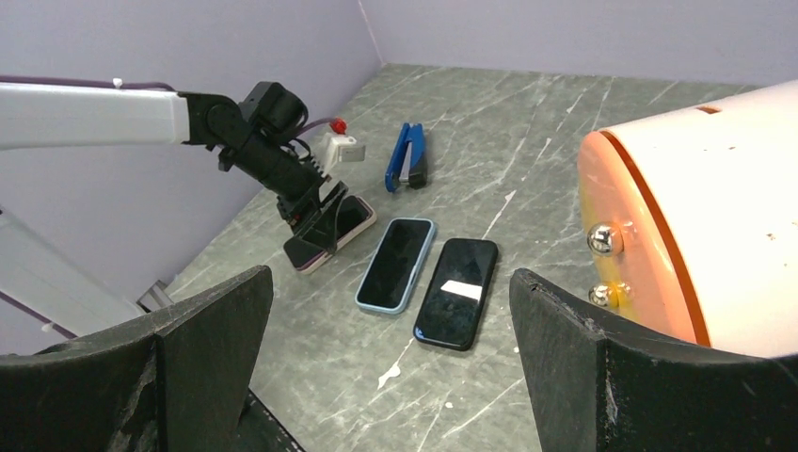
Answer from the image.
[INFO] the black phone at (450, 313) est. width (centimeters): 7.4
